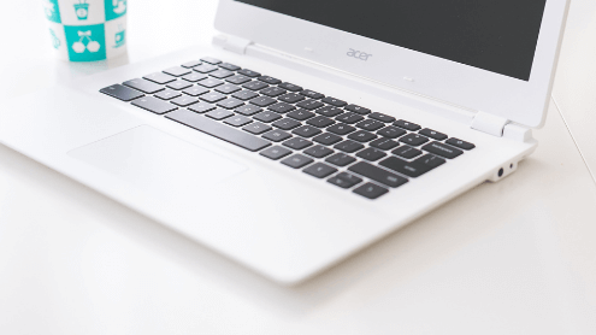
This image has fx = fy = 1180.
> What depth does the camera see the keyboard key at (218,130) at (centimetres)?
84.3
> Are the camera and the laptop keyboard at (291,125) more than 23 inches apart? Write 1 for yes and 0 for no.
1
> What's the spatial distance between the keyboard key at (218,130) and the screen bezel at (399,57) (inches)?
6.1
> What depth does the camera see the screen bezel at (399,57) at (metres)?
0.910
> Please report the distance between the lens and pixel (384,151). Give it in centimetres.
80.8
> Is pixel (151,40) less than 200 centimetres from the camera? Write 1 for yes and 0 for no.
1
